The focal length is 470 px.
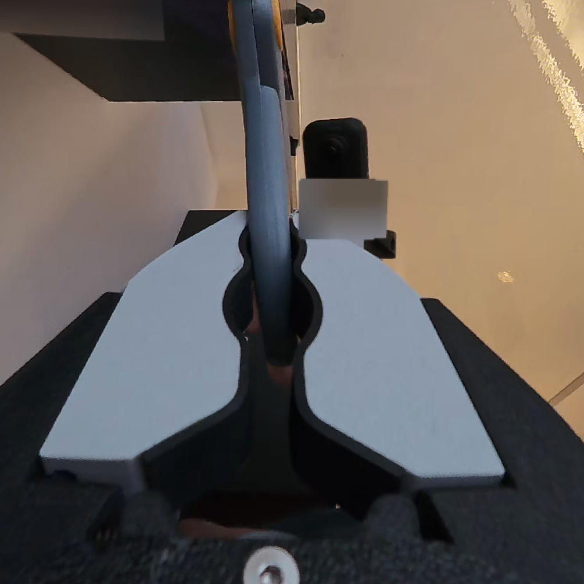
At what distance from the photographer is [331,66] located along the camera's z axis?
33.28 inches

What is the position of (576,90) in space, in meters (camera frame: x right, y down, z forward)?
(0.535, -0.383, 0.877)

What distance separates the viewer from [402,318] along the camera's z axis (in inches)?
3.60

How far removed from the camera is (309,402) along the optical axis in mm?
74

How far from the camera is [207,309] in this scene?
91 millimetres

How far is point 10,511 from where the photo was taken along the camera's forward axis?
0.059 metres

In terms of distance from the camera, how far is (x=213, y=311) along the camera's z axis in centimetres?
9.1

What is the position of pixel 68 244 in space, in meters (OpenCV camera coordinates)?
(-0.218, -0.048, 0.444)

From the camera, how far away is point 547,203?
113.3 cm

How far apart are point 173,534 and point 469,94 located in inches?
38.93

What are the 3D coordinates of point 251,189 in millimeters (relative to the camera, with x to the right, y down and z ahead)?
(-10, -26, 116)

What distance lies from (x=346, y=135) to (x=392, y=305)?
0.797ft

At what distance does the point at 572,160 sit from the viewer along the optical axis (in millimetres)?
1022

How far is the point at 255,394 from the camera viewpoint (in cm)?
55.1
